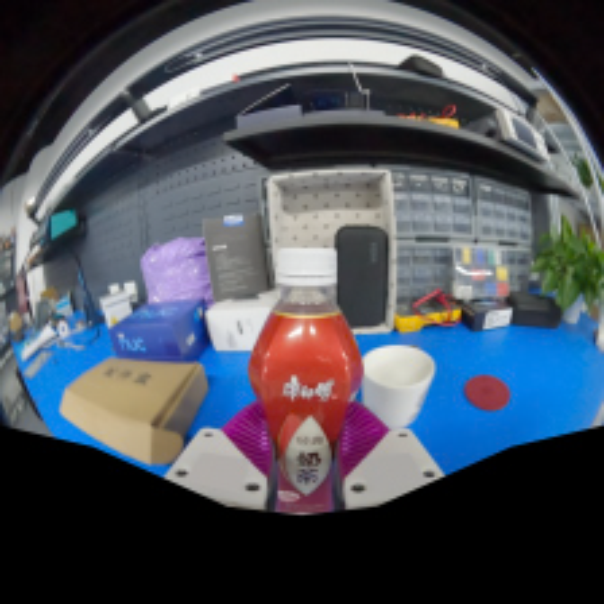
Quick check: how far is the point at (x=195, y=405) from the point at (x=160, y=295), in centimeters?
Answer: Estimated: 36.6 cm.
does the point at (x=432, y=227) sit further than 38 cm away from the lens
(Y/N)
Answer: Y.
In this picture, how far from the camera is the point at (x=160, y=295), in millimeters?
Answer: Roughly 538 mm.
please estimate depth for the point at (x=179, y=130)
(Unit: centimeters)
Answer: Around 57.1 cm.
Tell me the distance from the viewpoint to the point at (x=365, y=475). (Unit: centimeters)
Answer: It's 6.3 cm away.
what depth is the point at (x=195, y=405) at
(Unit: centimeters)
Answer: Estimated at 29.6 cm.
